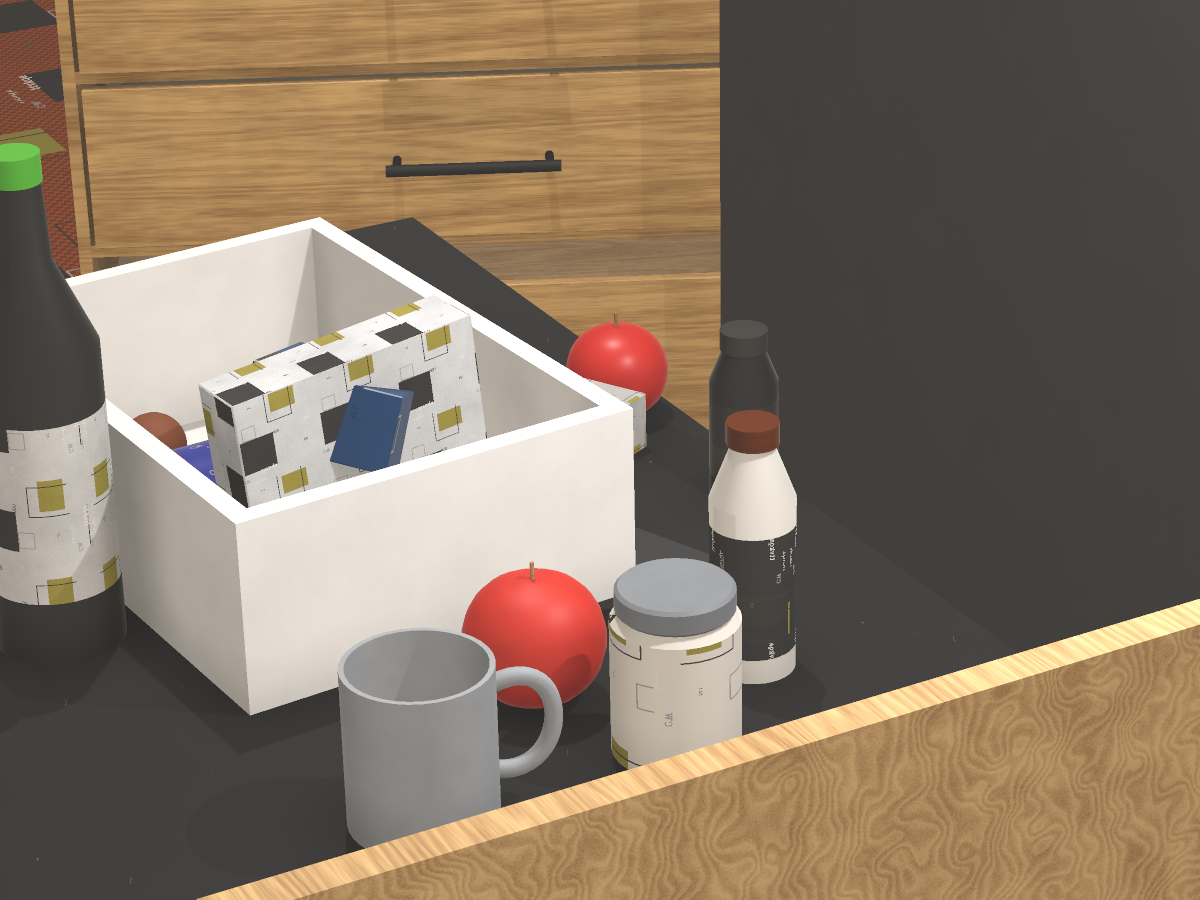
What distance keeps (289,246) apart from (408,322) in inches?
10.67

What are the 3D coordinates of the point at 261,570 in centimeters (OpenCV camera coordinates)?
(-18.6, 6.6, 176.9)

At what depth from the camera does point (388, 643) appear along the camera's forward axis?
5.549 feet

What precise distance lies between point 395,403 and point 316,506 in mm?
112

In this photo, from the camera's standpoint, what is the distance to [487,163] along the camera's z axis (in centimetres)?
289.3

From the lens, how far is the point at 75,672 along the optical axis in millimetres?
1849

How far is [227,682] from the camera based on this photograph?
181.6 cm

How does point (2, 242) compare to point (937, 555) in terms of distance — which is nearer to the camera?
point (2, 242)

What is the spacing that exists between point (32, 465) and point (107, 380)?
305 mm

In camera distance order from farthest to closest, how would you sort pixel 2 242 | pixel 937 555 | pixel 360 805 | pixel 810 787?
pixel 937 555, pixel 2 242, pixel 360 805, pixel 810 787

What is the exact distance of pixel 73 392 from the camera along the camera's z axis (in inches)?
70.59

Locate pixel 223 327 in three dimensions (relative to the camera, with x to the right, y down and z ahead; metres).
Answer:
(-0.250, -0.081, 2.136)

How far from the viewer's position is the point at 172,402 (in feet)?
7.003

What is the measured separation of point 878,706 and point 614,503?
1.642 ft

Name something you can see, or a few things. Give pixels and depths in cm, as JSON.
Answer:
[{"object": "mug", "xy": [432, 740], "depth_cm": 163.2}]

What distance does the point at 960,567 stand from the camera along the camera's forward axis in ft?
7.989

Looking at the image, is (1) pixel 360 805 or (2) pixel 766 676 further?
(2) pixel 766 676

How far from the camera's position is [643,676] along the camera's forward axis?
66.73 inches
